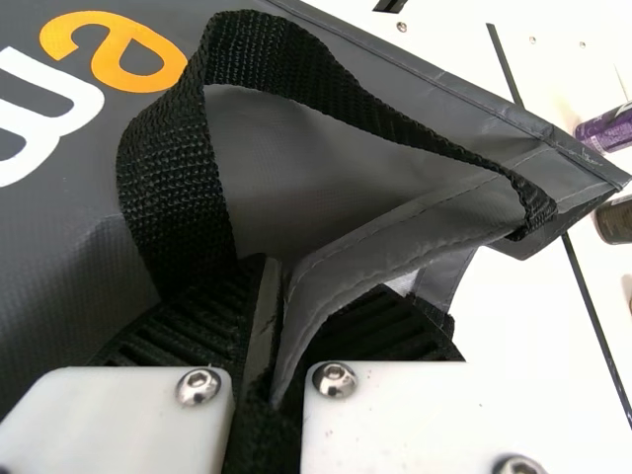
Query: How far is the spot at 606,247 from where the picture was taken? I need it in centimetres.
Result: That's 53.2 centimetres.
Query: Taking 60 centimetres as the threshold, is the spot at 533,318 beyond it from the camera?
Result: no
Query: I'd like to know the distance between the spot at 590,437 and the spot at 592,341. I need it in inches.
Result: Looks like 4.4 inches.
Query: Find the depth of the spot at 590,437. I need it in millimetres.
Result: Looks like 435 millimetres.
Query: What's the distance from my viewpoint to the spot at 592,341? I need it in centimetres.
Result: Approximately 47.4 centimetres.
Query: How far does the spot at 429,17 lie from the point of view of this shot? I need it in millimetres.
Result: The camera is 476 millimetres from the spot at 429,17.
